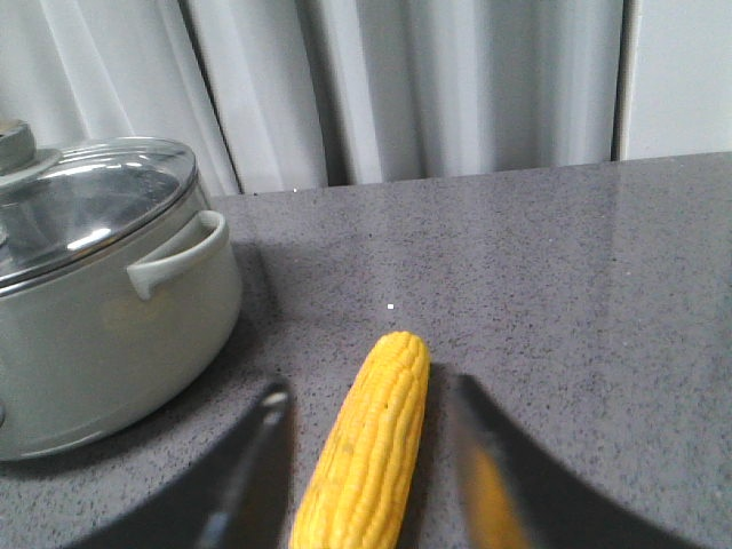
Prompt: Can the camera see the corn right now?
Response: yes

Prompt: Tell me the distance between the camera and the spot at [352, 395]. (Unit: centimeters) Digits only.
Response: 32.6

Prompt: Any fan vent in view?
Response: no

